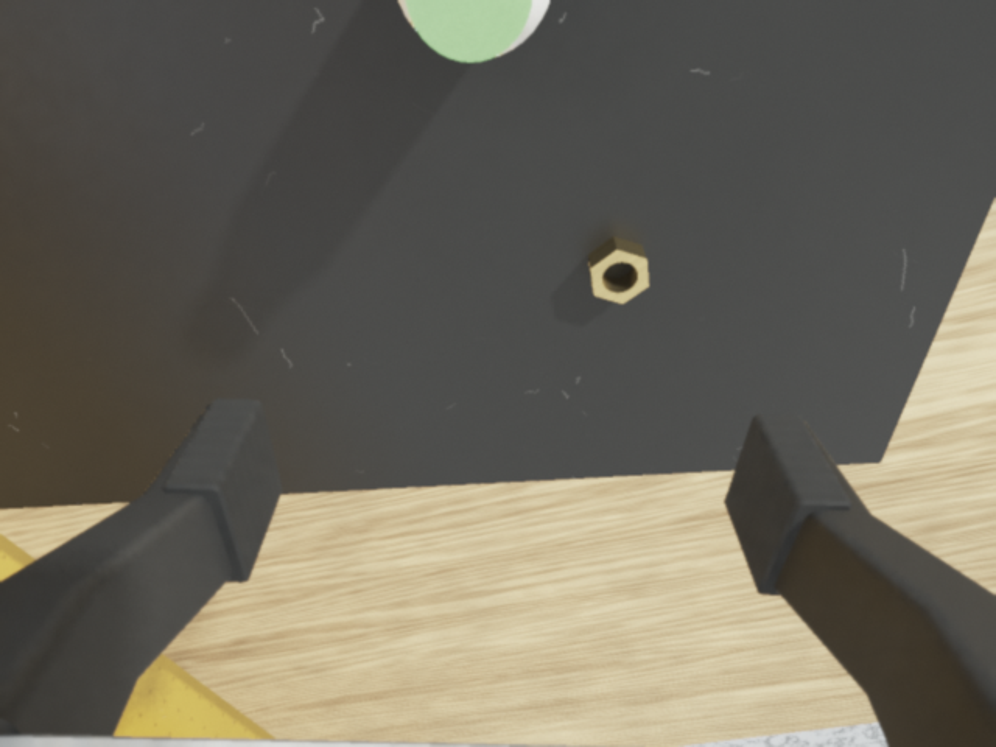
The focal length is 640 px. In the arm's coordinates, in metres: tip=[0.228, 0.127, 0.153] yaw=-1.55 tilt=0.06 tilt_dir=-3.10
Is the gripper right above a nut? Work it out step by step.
Nut: at (624, 282)
Spot straight below the gripper: (504, 117)
Gap right in the picture ≈ 0.060 m
Gap up in the picture ≈ -0.074 m
Picture right, in the arm's axes = (cos(yaw), sin(yaw)) = (cos(-1.55), sin(-1.55)) = (0.021, -1.000)
Picture up, in the arm's axes = (-sin(yaw), cos(yaw)) = (1.000, 0.021)
Move = gap right · picture right + gap up · picture up = 0.060 · (0.021, -1.000) + (-0.074) · (1.000, 0.021) = (-0.073, -0.062) m
Goal = tip + move = (0.228, 0.127) + (-0.073, -0.062) = (0.155, 0.065) m
Length of the move = √((-0.073)² + (-0.062)²) = 0.096 m
Lined up (within 0.02 m)? 0.096 ≥ 0.02, so no
